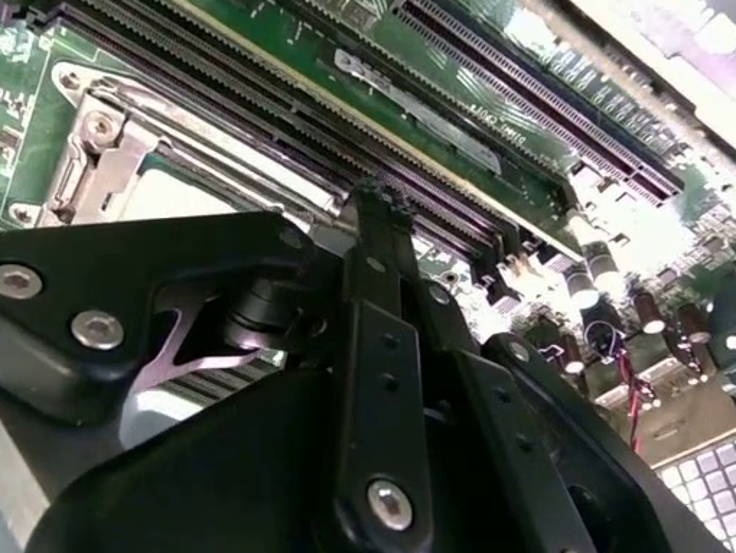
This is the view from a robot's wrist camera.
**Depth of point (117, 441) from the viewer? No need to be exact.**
approx. 0.07 m

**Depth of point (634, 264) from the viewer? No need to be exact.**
approx. 0.18 m

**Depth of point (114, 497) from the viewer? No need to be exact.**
approx. 0.06 m

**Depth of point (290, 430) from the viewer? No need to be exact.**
approx. 0.08 m

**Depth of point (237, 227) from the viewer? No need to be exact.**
approx. 0.11 m

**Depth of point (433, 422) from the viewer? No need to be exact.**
approx. 0.09 m

